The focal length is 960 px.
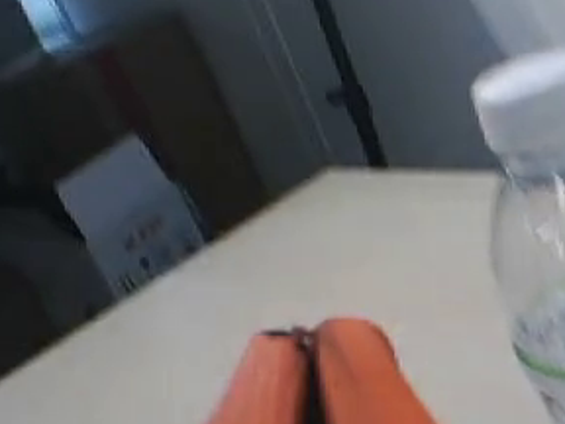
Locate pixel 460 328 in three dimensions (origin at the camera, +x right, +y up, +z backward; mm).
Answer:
(131, -86, -719)

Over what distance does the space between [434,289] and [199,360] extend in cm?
21.9

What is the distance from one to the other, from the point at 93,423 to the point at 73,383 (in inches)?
4.47

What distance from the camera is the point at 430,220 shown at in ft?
3.097

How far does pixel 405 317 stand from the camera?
2.541ft

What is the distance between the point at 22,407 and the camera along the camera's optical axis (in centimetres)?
93.3

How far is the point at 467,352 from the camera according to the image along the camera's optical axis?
0.682 m

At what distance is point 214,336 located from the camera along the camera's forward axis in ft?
2.947

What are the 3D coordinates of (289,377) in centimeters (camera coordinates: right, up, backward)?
(0.1, -1.8, -10.7)

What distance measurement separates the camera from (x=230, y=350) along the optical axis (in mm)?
855

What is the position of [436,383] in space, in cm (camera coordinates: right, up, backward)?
(10.4, -11.5, -66.1)

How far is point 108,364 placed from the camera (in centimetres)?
94.6

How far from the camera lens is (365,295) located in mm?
846

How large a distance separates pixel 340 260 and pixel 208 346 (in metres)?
0.158

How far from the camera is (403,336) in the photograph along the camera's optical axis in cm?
74.4

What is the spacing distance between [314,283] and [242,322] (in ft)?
0.255
